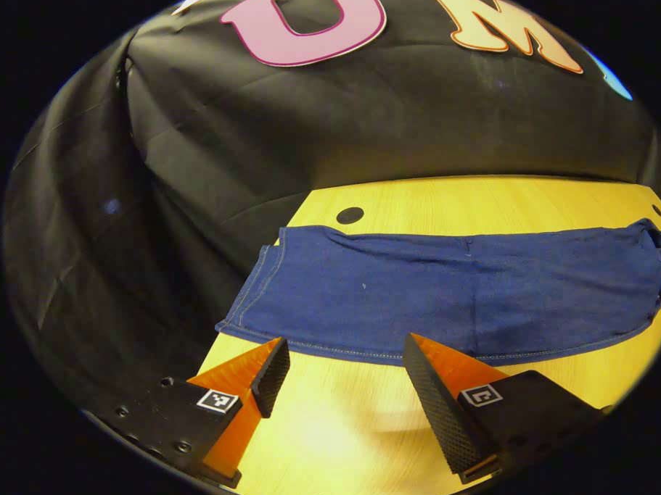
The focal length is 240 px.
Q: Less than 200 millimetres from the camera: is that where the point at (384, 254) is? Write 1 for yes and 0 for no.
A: 0
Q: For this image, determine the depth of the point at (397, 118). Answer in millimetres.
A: The point at (397, 118) lies at roughly 314 millimetres from the camera.
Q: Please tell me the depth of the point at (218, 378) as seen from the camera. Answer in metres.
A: Relative to the camera, the point at (218, 378) sits at a depth of 0.083 metres.
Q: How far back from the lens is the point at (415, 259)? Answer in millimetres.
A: From where the picture was taken, the point at (415, 259) is about 295 millimetres away.
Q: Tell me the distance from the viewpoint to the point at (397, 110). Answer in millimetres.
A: In this image, the depth of the point at (397, 110) is roughly 301 millimetres.
